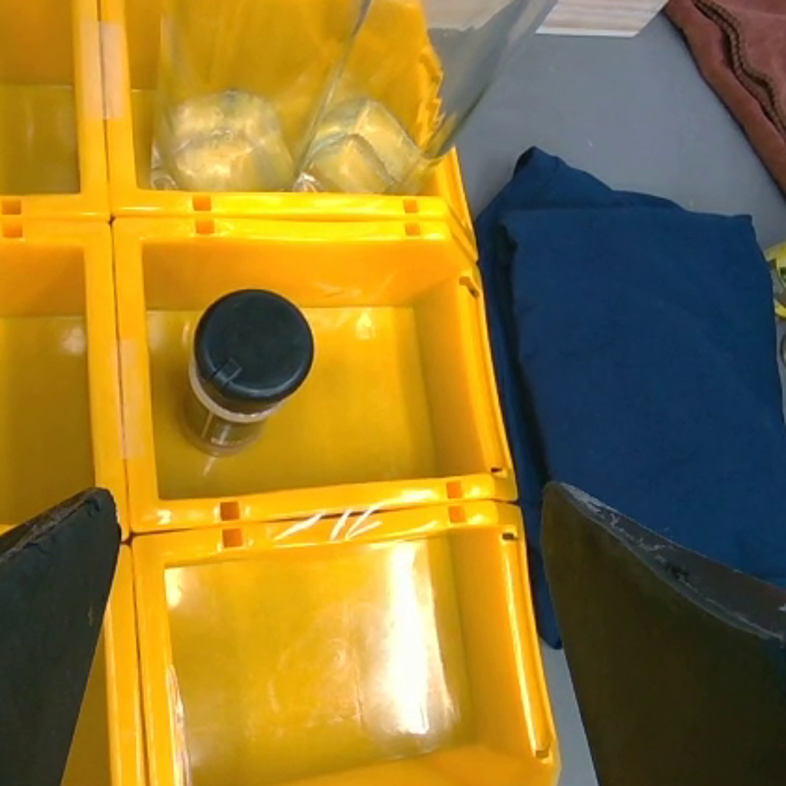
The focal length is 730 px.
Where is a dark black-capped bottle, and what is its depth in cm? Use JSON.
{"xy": [251, 351], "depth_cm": 24.5}
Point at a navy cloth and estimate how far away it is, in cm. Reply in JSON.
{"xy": [630, 301], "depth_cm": 38.6}
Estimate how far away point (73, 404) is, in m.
0.328
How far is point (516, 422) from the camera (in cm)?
36.4
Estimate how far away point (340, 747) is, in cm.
32.6
